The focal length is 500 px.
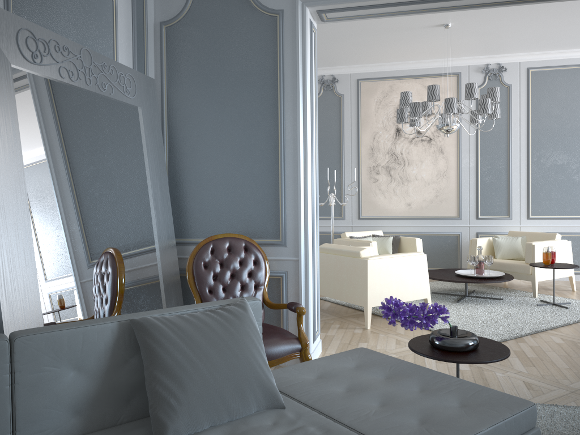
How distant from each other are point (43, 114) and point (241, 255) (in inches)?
50.7

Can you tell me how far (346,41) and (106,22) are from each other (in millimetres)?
3296

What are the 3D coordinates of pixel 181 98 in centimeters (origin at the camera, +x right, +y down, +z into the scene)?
(-70, -71, 322)

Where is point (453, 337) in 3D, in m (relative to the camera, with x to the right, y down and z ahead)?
(0.69, 0.55, 2.13)

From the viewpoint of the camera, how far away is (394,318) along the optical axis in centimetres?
208

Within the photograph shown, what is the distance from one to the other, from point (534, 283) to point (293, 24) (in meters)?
3.65

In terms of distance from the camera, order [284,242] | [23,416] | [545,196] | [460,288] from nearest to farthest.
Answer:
[23,416] < [284,242] < [460,288] < [545,196]

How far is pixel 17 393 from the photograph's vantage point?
1.34 meters

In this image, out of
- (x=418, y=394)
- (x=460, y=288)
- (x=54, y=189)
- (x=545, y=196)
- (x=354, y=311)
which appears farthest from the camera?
(x=545, y=196)

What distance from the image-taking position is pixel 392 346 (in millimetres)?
3481

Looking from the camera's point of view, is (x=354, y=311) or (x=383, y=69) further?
(x=383, y=69)

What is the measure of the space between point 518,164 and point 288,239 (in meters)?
4.22

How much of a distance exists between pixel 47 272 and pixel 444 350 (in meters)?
1.66

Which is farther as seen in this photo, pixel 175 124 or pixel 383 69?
pixel 383 69

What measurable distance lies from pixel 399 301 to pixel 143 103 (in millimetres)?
1885

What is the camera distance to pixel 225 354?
1.52 metres

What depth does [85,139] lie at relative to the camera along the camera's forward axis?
2.41 meters

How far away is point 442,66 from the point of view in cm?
632

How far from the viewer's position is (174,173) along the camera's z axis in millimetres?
3249

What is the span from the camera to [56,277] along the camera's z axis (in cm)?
210

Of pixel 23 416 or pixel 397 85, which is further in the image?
pixel 397 85

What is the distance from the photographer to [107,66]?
8.69 ft

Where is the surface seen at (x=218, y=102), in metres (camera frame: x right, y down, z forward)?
(-0.45, -0.67, 3.17)
